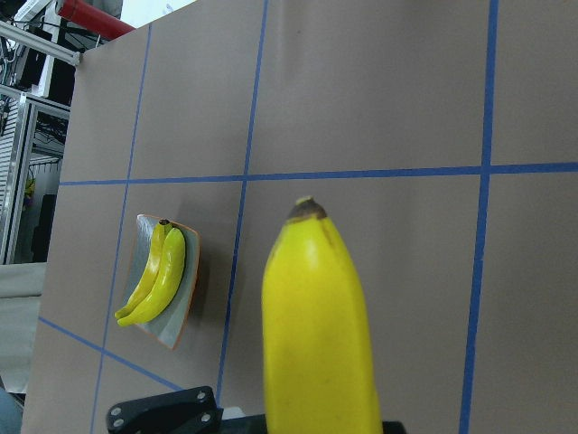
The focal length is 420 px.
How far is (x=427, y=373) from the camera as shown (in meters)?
0.496

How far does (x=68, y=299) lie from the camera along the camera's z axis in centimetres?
111.7

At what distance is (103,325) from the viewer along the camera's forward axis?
984 mm

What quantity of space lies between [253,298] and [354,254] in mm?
204

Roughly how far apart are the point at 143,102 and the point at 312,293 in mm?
988

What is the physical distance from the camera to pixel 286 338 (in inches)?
5.29

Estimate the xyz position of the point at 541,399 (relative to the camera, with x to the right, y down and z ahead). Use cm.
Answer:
(25.6, 18.6, 42.1)

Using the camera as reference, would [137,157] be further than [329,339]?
Yes

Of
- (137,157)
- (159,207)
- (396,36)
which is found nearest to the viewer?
(396,36)

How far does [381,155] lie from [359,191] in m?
0.057

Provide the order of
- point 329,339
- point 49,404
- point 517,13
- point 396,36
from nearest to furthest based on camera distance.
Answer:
point 329,339
point 517,13
point 396,36
point 49,404

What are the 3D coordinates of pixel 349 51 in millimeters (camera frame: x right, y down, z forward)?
(91, -248, 632)

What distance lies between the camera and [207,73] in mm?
854

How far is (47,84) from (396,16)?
1702 mm

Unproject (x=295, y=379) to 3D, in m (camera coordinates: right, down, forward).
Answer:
(0.002, 0.052, 0.132)

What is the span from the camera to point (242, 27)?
2.628ft

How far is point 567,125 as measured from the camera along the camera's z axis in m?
0.437

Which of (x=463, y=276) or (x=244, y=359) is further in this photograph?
(x=244, y=359)

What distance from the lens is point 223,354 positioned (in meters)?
0.716

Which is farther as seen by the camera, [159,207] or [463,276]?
[159,207]

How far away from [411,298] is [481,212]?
0.439 ft

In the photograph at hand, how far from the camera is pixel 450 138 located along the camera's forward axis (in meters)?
0.516

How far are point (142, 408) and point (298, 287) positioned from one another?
0.130m
